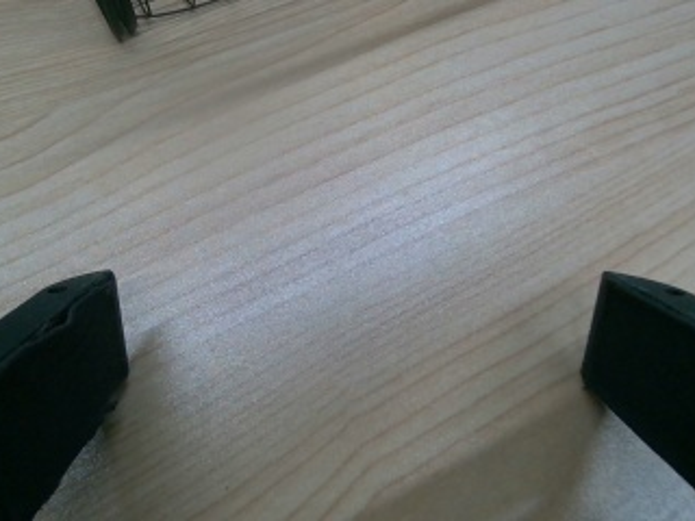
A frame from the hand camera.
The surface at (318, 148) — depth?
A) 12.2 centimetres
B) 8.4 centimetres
A) 12.2 centimetres

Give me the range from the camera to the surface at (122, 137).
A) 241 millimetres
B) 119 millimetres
B) 119 millimetres

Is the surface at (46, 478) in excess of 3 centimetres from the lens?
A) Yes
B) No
A) Yes

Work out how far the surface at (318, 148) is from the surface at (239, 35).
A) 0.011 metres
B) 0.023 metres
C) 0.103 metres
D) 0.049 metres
D) 0.049 metres

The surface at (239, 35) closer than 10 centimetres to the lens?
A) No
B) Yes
A) No

